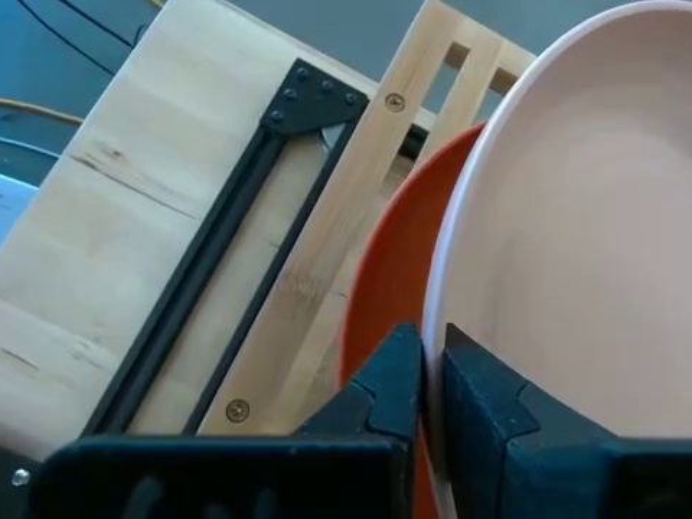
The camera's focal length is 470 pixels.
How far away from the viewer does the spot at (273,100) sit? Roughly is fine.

369 mm

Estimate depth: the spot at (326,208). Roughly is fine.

196 mm

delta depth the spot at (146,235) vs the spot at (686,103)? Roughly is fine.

210 mm

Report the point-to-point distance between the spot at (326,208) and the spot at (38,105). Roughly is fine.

1335 mm

